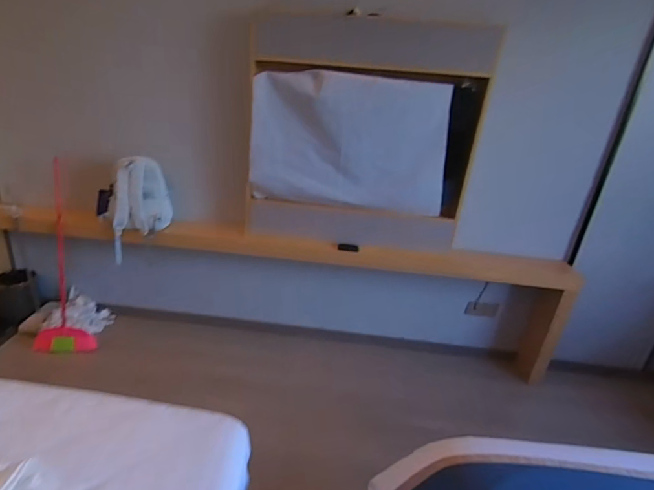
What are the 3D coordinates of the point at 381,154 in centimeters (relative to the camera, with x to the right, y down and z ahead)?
(25.6, -43.5, 189.4)

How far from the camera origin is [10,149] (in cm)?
207.6

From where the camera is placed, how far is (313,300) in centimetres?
244.8

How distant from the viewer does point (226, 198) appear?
79.49 inches

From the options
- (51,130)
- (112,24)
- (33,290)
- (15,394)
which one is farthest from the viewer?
(33,290)

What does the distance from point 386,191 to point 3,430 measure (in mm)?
1713

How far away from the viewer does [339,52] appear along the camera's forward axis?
179.0 cm

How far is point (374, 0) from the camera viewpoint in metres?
1.659

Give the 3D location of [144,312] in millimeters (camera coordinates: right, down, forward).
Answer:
(-1278, 474, 2587)

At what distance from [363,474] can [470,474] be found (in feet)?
1.918

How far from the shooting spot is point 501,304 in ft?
7.515

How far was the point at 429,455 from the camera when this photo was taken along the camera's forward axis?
3.855ft

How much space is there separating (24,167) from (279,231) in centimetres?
153.6

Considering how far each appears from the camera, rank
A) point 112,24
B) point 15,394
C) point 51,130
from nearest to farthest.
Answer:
point 15,394
point 112,24
point 51,130

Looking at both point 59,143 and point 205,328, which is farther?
point 205,328

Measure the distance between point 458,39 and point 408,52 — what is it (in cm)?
20.4

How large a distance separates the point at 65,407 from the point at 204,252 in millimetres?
1232

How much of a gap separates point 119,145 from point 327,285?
1.411 meters

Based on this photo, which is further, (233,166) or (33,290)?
(33,290)

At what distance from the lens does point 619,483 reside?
1080mm

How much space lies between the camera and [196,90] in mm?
1822

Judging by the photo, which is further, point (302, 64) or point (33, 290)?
point (33, 290)

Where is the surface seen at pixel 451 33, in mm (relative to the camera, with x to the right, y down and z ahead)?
(516, -889, 1682)
